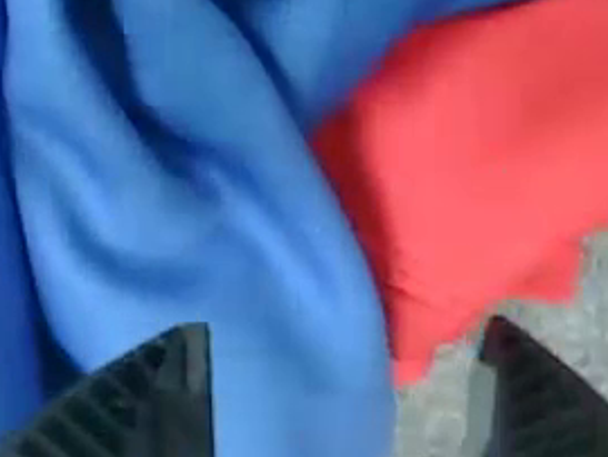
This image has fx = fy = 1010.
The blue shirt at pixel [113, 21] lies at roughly 13.2 centimeters from the camera.
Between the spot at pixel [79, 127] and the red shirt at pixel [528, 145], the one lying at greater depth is the red shirt at pixel [528, 145].
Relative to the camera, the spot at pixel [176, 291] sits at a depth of 14.2 centimeters.
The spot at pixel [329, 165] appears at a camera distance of 16.2 centimeters.
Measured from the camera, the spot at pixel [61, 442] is 10.6 centimeters away.
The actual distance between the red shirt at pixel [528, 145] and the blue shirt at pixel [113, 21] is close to 6.7 centimeters.
